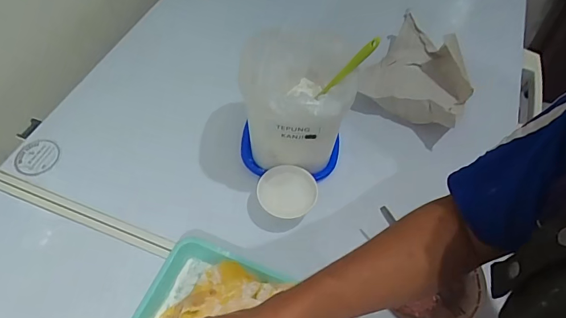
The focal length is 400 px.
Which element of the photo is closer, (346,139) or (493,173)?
(493,173)

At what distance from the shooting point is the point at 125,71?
2.528ft

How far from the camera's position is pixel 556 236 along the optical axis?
10.94 inches

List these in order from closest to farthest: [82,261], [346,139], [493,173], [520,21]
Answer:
[493,173]
[82,261]
[346,139]
[520,21]

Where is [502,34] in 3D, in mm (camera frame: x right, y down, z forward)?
(622, -352, 1143)

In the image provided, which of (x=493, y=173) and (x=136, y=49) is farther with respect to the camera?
(x=136, y=49)

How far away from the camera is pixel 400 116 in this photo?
0.74 metres

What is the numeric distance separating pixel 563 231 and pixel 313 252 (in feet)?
1.22

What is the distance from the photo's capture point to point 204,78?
805 millimetres

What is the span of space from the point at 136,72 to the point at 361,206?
499mm

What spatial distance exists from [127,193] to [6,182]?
19.5 centimetres

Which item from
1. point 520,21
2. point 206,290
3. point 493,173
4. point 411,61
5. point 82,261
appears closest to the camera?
point 493,173

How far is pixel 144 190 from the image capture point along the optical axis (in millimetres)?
714

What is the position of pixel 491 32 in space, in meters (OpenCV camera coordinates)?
(0.586, -0.357, 1.131)

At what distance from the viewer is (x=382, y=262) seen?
41.5 cm

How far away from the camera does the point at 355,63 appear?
545 millimetres

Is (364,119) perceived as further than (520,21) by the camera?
No

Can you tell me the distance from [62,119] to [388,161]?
1.962 feet

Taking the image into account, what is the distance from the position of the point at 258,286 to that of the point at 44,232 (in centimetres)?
36.3

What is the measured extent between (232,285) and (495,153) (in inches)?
14.75

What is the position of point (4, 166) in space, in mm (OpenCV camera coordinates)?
(-484, 14, 689)

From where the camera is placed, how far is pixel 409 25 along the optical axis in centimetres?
82.5

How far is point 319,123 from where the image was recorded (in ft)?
1.72
